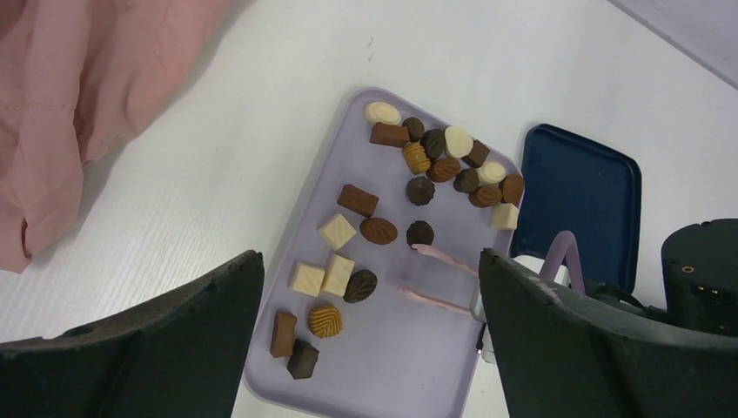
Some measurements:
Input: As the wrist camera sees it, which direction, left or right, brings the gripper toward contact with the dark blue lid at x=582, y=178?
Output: right
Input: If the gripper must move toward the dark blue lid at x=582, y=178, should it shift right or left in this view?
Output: right
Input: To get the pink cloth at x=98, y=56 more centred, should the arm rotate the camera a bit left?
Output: yes
